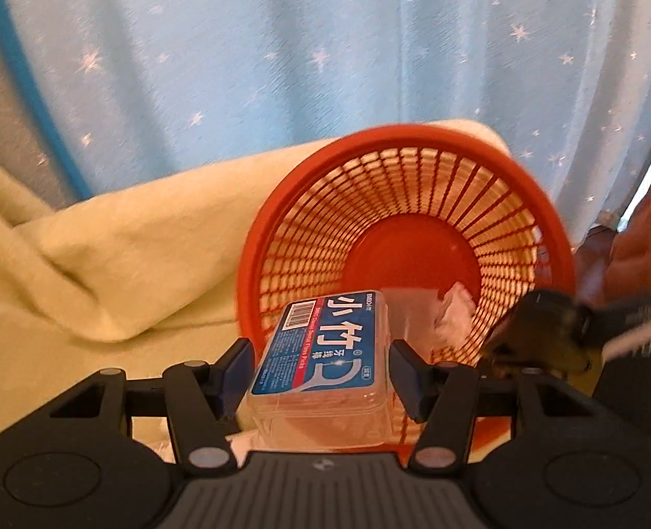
Estimate depth: the blue star-patterned curtain at [333, 38]. Roughly is fine. 39 cm from the camera.
I'm trying to tell which is farther from the camera, pixel [230, 5] or pixel [464, 410]. Pixel [230, 5] is deeper.
Is the crumpled white scrap at [455, 316] less than 10 cm out from the lens? no
Let me know the depth of pixel [429, 249]. Roughly is fine. It's roughly 37 cm from the lens.
Calculate the distance from the blue star-patterned curtain at [333, 38] to the crumpled white scrap at [455, 316]. Roughly is fine. Roughly 33 cm.
How far back from the lens is pixel [127, 360]? Roughly is fine. 40 cm or so.
From this vantage point, how far off is pixel [99, 144]? Roughly is fine. 38 cm.
